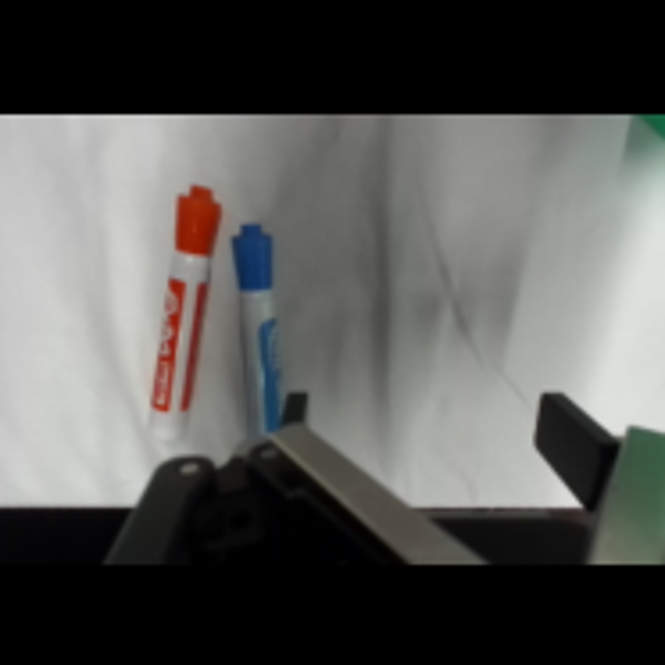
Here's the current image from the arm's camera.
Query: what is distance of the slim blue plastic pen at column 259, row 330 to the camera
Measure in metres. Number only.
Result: 0.216
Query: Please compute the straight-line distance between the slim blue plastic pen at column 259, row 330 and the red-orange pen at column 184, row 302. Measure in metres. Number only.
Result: 0.038
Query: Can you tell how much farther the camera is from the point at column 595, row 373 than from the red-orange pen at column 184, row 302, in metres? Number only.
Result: 0.038
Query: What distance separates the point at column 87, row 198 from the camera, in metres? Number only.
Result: 0.194
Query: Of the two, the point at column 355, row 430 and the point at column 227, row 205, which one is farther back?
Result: point at column 355, row 430
